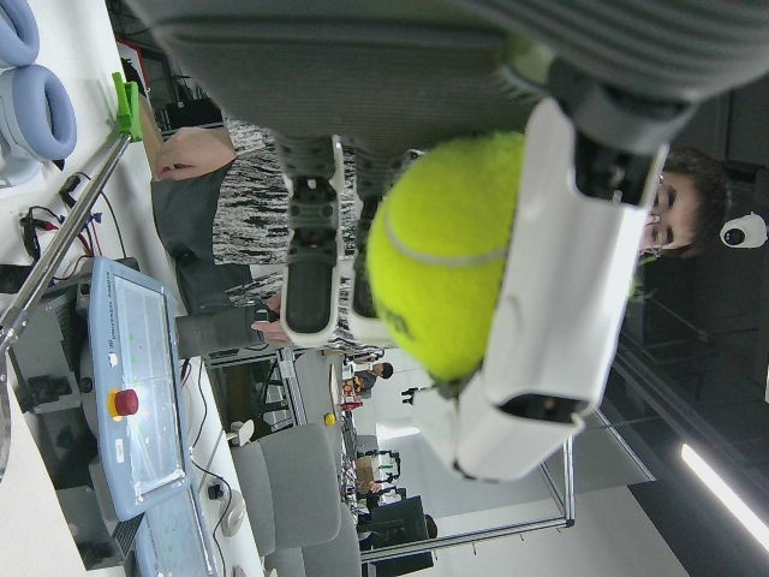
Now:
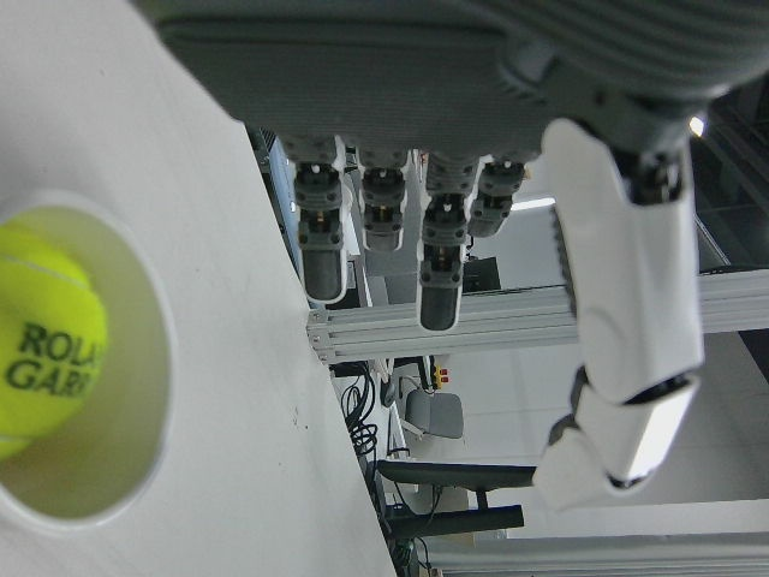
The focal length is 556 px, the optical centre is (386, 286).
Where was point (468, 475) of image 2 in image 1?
out of view
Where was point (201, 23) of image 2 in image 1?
on the gripper
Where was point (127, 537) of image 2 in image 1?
out of view
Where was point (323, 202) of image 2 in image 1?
moved
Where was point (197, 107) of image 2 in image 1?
out of view
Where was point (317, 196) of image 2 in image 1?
moved
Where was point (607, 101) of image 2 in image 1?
on the gripper
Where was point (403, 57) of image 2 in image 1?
on the gripper
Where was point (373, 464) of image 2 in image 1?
out of view
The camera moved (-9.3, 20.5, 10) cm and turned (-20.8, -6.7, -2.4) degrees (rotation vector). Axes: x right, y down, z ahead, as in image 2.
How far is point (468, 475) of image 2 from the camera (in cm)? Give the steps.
In image 1: out of view, so can't triangulate
Depth by eye ≈ 102.6 cm
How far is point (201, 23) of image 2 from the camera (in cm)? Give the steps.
In image 1: it moves with the camera, so can't triangulate
Depth by eye ≈ 7.5 cm
